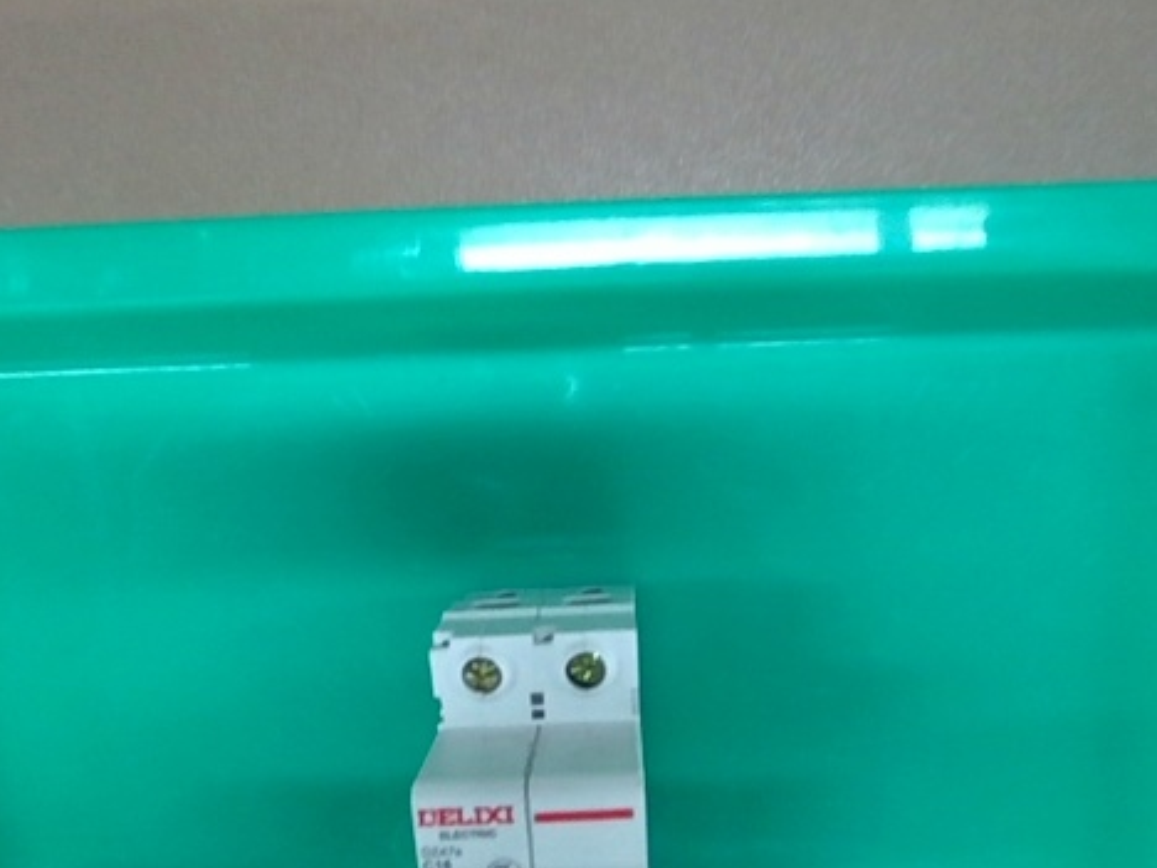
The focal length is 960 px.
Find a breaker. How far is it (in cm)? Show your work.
Location: (527, 797)
Edge pixels: (417, 829), (644, 818)
Apparent size = sqrt((644 - 417)^2 + (829 - 818)^2) = 227 px
Physical size: about 3.5 cm
Depth = focal length * physical size / apparent size = 960 * 3.5 / 227 = 14.8 cm
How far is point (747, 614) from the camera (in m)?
0.20
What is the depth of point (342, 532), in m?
0.20
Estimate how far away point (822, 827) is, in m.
0.21
